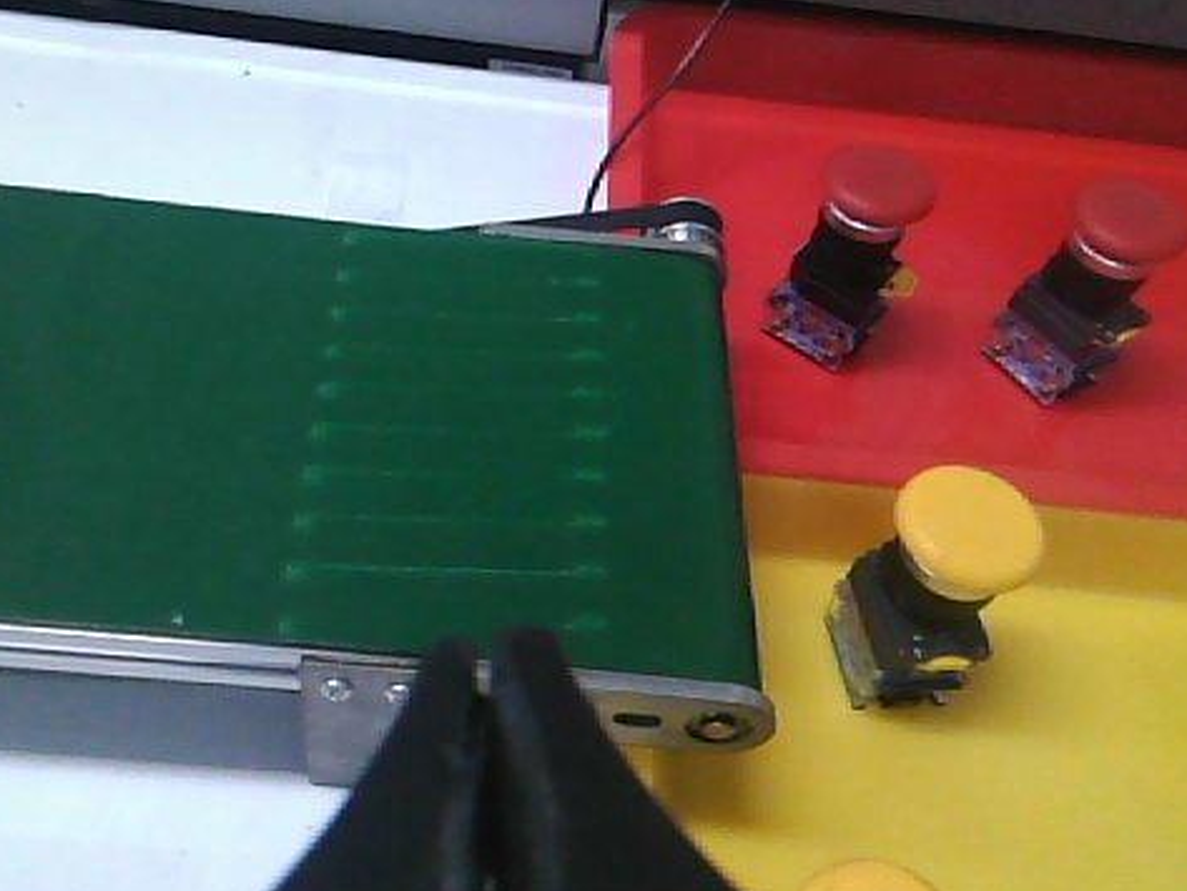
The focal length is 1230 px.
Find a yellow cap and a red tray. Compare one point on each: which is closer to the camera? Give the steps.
Yellow cap: at (969, 528), depth ≈ 31.6 cm
Red tray: at (1185, 427), depth ≈ 44.6 cm
Compare the depths: 31.6 < 44.6
Closer to the camera: yellow cap
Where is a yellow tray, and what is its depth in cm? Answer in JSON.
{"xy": [1097, 799], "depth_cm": 35.2}
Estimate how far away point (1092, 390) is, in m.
0.454
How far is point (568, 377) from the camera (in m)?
0.353
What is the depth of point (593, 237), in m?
0.389
